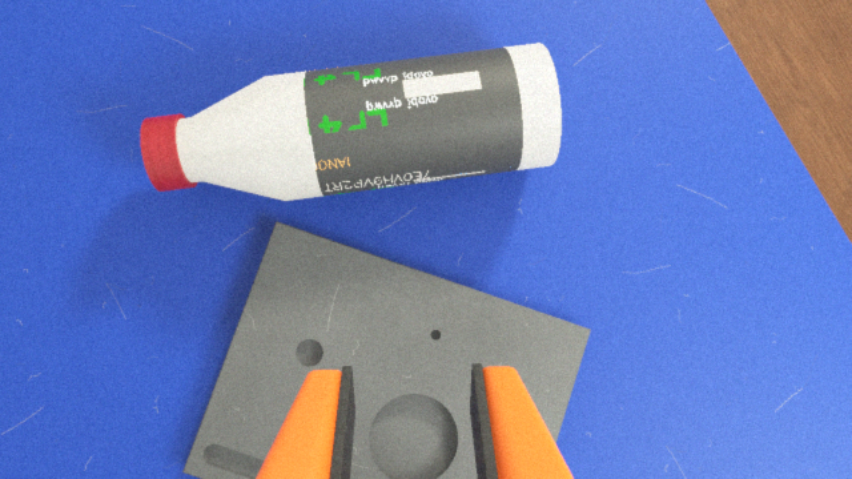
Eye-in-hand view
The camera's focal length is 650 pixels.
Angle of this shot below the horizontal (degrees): 84
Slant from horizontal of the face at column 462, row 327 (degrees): 0
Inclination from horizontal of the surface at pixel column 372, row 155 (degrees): 40
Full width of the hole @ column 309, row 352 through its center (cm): 1
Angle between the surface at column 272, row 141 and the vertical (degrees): 72
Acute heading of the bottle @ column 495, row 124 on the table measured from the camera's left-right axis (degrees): 8
